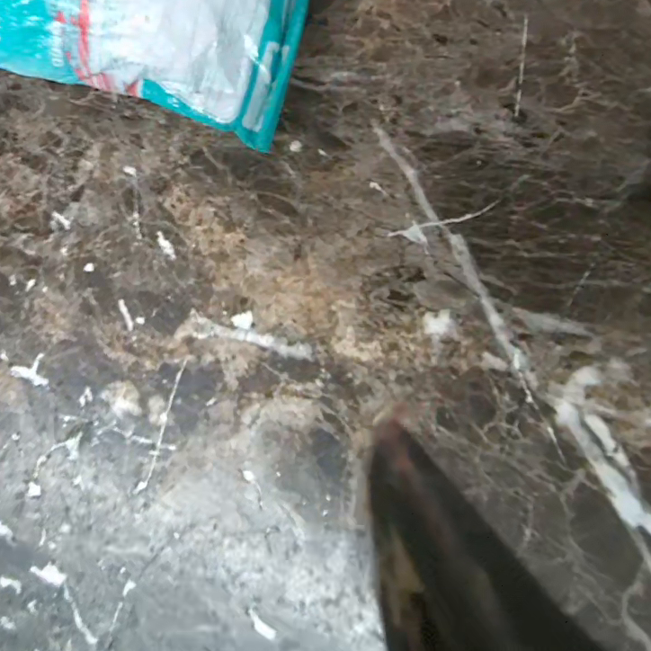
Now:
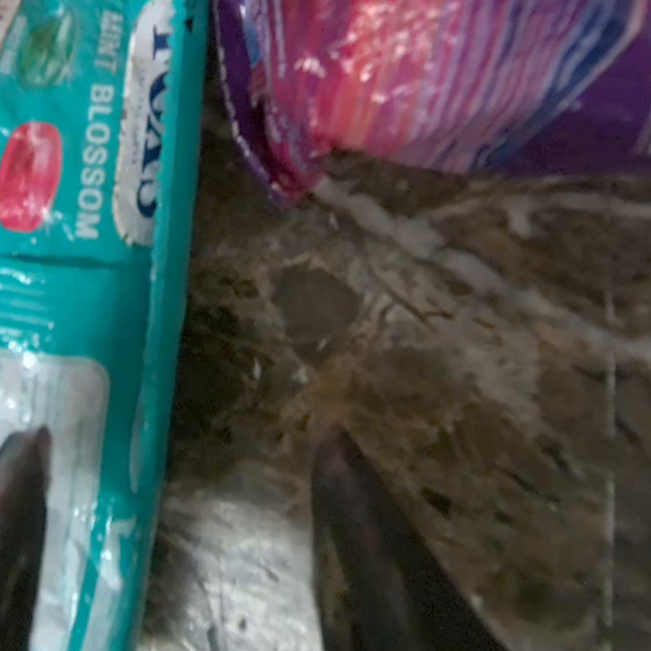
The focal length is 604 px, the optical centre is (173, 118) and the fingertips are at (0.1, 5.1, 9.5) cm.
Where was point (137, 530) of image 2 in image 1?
[283, 47]
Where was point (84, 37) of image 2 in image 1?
out of view
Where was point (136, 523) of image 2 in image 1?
[283, 43]
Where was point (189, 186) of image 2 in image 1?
out of view
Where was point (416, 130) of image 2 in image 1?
out of view
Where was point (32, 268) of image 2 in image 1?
out of view
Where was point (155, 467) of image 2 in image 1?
[298, 14]
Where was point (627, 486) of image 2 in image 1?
[533, 19]
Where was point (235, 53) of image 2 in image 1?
out of view
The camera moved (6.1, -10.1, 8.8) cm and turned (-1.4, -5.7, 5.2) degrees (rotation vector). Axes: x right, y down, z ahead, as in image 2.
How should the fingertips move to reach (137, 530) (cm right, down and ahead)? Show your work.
In image 1: (283, 47)
Lens distortion: small
Corrected for the turn = (283, 47) rotated by (1.4, 5.7, -5.2) degrees = (339, 17)
Parallax in y = 17 - 530 = -513 px
Pixels from centre = 17 - 118 = -101 px
Depth = (focal length · move down - pixels from centre · move ahead) / parallax = (604 · (-10.1) - (-101) · 8.8) / (-513) = (-6100.4 - (-888.8)) / (-513) = -5211.6 / (-513) = 10.2 cm
Right of the camera ≈ -0.6 cm
Down from the camera ≈ 6.5 cm
From the fingertips = (right, down, depth) - fingertips = (-0.6, 6.5, 10.2) - (0.1, 5.1, 9.5) = (-0.7, 1.4, 0.7) cm
Would closing now pinch that exact spot? maybe
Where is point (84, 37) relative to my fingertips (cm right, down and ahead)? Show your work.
In image 1: out of view, so can't triangulate
Depth ≈ 11.3 cm
Right of the camera = (x - centre x) · depth / focal length = (84 - 173) · 11.3 / 604 = -1.7 cm
Down from the camera = (y - centre y) · depth / focal length = (37 - 118) · 11.3 / 604 = -1.5 cm
From the fingertips = (right, down, depth) - fingertips = (-1.7, -1.5, 11.3) - (0.1, 5.1, 9.5) = (-1.8, -6.6, 1.8) cm
Would closing now pinch that exact spot? no
